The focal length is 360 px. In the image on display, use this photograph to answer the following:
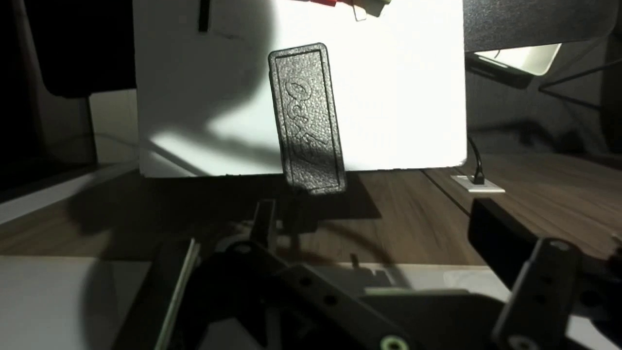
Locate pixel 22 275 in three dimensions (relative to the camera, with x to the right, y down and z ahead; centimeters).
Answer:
(-40.9, 14.0, 50.5)

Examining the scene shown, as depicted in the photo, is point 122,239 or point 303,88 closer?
point 303,88

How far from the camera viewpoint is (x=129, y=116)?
1.348 meters

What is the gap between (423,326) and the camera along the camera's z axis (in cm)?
8.4

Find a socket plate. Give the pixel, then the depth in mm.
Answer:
[491, 187], 847 mm

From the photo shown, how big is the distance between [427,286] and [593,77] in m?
1.209

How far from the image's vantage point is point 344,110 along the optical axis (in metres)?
0.327

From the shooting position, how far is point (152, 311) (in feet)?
0.276

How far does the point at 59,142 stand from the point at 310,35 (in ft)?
4.457

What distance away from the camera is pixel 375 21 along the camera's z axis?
316 millimetres

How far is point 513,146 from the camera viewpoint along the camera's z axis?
4.364 ft

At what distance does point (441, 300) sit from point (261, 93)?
0.913ft

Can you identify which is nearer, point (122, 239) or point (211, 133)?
point (211, 133)

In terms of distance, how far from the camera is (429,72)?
315 millimetres

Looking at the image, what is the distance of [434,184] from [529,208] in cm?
23.3

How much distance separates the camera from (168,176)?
34.5 centimetres

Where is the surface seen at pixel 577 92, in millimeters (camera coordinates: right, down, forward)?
(914, -288, 1227)

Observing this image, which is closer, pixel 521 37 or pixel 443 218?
pixel 521 37
